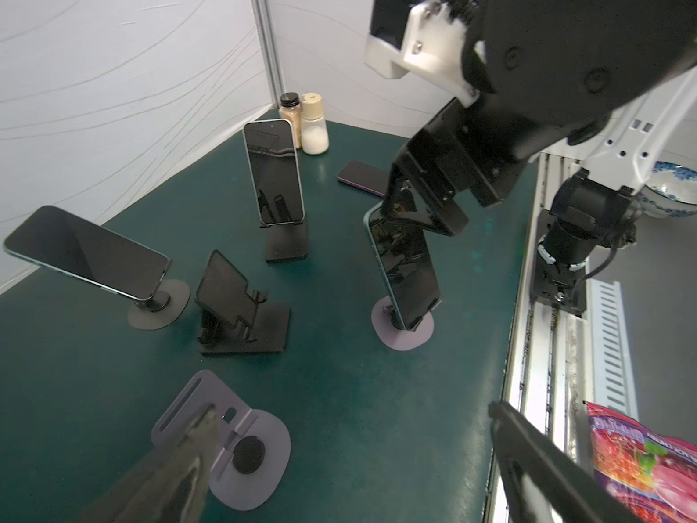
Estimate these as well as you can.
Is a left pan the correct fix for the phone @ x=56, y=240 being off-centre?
yes

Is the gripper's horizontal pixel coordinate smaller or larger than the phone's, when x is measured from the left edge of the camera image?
larger

